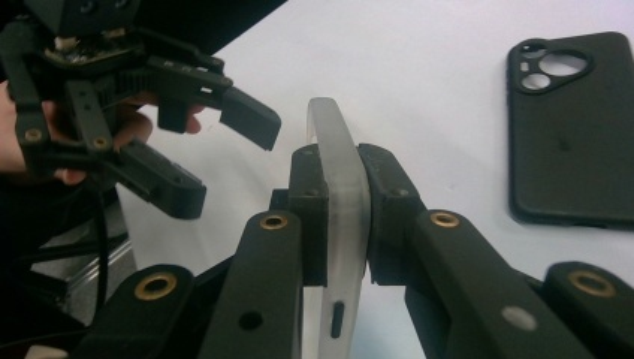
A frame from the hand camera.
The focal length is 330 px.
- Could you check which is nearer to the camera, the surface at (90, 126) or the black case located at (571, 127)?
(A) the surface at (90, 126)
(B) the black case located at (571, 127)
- (A)
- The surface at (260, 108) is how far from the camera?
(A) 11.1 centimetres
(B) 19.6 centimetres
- (B)
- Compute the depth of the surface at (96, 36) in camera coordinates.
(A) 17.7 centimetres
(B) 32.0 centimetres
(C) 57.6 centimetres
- (A)
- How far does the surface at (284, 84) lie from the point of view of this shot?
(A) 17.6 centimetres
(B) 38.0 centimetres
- (B)
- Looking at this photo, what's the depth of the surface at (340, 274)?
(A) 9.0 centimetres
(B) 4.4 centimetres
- (A)
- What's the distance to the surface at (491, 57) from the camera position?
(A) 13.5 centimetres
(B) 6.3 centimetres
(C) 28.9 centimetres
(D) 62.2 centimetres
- (C)
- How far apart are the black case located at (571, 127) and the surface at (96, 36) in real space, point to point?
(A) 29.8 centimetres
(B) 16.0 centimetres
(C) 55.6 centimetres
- (A)
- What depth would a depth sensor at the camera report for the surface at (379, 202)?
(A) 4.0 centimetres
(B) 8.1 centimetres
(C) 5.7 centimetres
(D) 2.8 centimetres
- (B)
